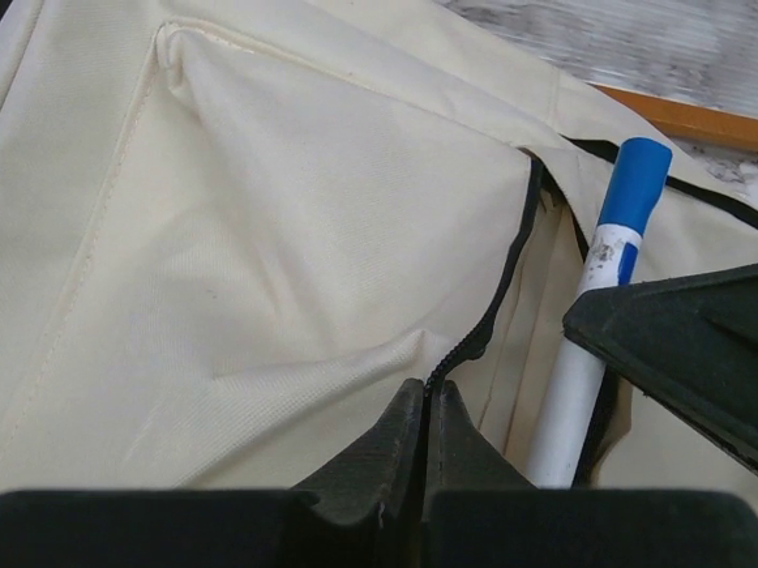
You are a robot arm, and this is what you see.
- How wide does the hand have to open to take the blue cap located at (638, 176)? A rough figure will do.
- 16 millimetres
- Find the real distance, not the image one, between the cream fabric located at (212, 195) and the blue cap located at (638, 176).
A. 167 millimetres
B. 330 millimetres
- A
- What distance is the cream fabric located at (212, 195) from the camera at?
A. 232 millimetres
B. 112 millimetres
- A
